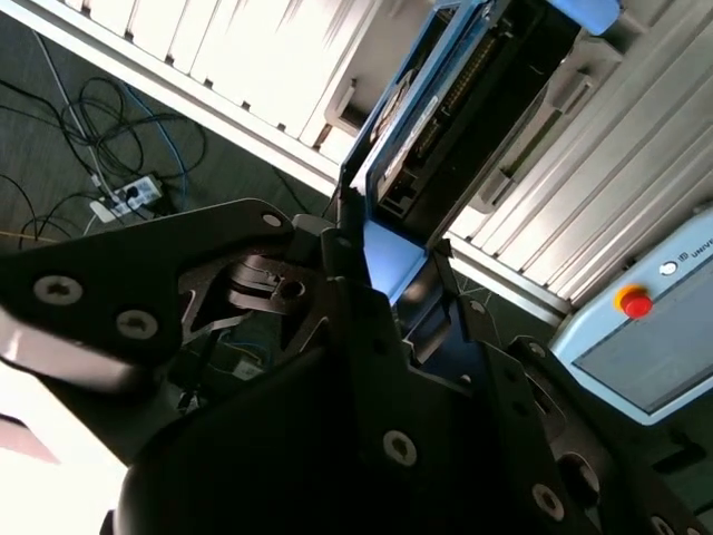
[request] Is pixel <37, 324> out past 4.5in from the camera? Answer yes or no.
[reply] no
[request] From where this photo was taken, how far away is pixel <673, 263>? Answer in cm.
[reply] approximately 47.1cm
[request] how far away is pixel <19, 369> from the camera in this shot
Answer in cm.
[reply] approximately 6.3cm
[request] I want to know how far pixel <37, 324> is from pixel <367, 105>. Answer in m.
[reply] approximately 0.400m
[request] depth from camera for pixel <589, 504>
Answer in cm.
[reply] approximately 9.2cm
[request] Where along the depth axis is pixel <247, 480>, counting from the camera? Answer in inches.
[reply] approximately 2.3in
